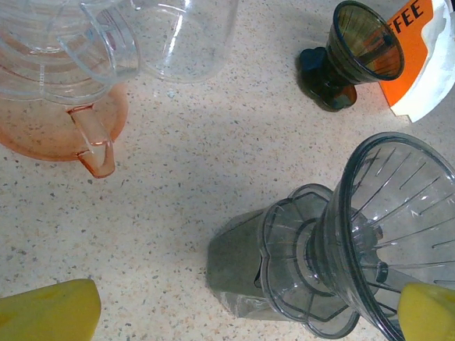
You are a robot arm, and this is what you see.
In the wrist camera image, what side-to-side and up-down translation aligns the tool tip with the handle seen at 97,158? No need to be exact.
4 inches to the left, then 0 inches up
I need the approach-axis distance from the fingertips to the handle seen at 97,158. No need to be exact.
4 inches
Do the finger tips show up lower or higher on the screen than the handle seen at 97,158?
lower
